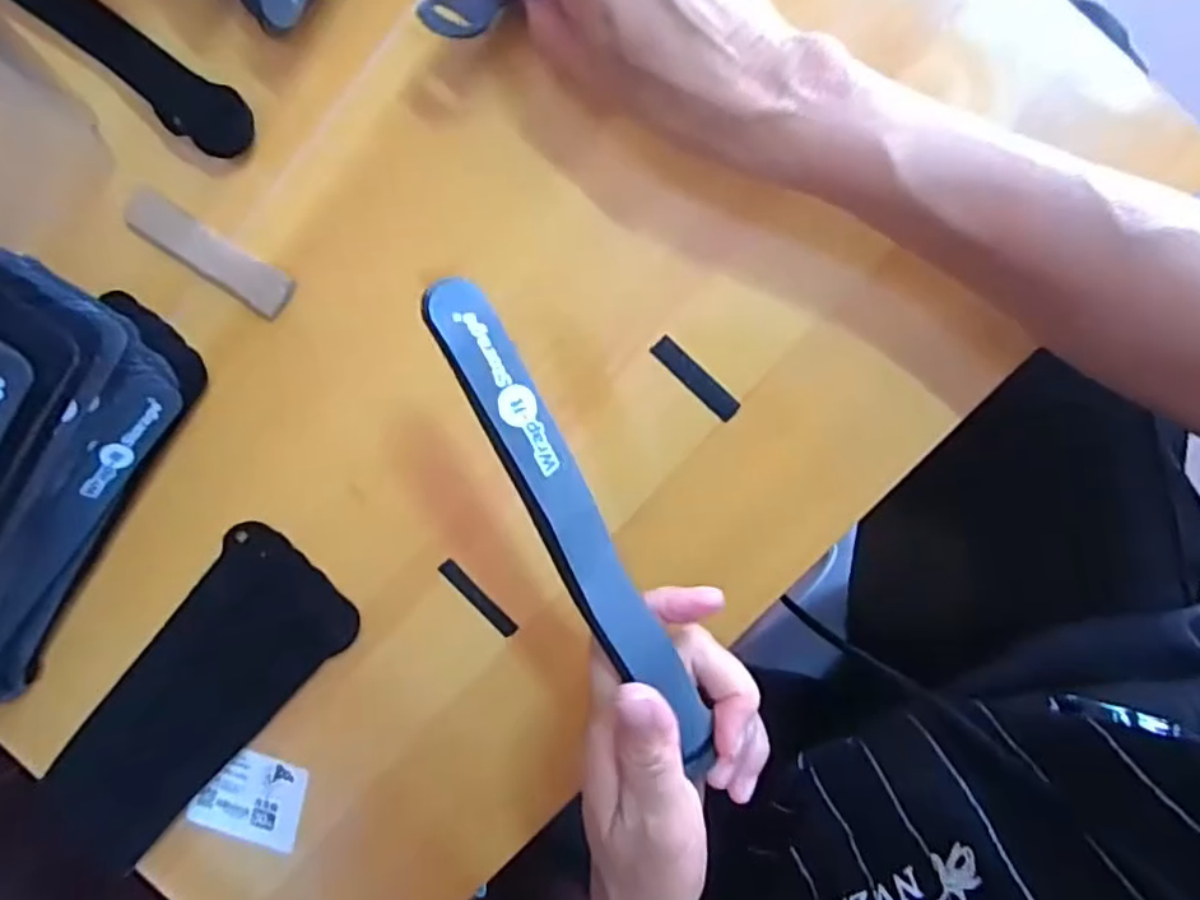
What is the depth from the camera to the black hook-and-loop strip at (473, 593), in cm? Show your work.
Edges: (442, 562), (514, 634)
True span across the line of sight ≈ 4.9 cm
Span in pixels = √((514 − 442)² + (634 − 562)²) = 102 px
Focal length ≈ 740 px
Depth = focal length × true span ÷ span in pixels = 740 × 4.9 ÷ 102 = 35.5 cm
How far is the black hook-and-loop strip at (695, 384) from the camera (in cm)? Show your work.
Edges: (656, 341), (735, 416)
True span across the line of sight ≈ 4.8 cm
Span in pixels = √((735 − 656)² + (416 − 341)²) = 109 px
Depth = focal length × true span ÷ span in pixels = 740 × 4.8 ÷ 109 = 32.6 cm
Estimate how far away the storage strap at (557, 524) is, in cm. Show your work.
Edges: (439, 279), (705, 773)
True span across the line of sight ≈ 18.7 cm
Span in pixels = √((705 − 439)² + (773 − 279)²) = 561 px
Depth = focal length × true span ÷ span in pixels = 740 × 18.7 ÷ 561 = 24.7 cm
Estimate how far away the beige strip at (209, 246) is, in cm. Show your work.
Edges: (127, 202), (287, 303)
True span across the line of sight ≈ 8.8 cm
Span in pixels = √((287 − 127)² + (303 − 202)²) = 189 px
Depth = focal length × true span ÷ span in pixels = 740 × 8.8 ÷ 189 = 34.5 cm
